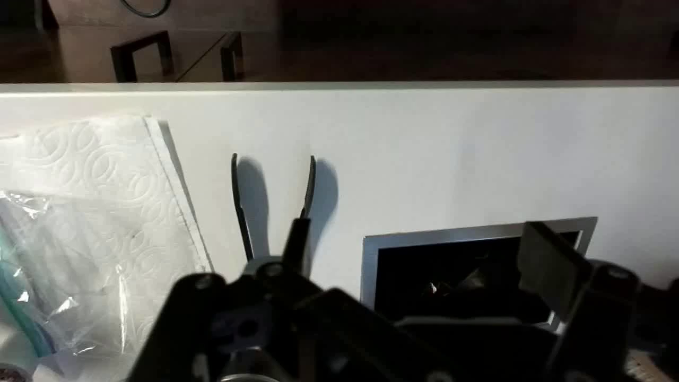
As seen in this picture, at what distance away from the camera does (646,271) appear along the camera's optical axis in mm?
530

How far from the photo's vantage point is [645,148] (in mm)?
435

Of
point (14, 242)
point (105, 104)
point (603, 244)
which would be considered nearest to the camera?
point (105, 104)

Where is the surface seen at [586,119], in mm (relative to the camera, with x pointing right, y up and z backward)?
(253, 76, -404)

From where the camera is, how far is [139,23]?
41.27 inches

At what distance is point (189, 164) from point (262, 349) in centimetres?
26.4

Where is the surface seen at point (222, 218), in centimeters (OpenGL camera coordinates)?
(-11.6, -2.6, -37.4)

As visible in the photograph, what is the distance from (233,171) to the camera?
34.7cm

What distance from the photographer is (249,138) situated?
344 mm

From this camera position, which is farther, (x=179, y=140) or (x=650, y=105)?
(x=650, y=105)

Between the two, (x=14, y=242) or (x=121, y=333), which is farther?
(x=121, y=333)

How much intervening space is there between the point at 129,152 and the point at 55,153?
5.5cm

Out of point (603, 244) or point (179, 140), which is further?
point (603, 244)

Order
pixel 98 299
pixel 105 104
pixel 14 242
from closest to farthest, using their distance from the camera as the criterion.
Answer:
1. pixel 105 104
2. pixel 14 242
3. pixel 98 299

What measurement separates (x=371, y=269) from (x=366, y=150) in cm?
14.3

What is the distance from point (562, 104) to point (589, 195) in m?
0.127

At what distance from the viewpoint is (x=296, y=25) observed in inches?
43.70

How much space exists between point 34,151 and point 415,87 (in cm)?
32.4

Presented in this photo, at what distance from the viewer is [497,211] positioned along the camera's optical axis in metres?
0.436

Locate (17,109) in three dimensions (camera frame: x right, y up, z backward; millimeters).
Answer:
(-251, 64, -301)

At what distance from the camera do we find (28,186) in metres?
0.327

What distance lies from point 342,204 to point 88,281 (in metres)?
0.257

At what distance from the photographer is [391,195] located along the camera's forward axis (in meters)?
0.400
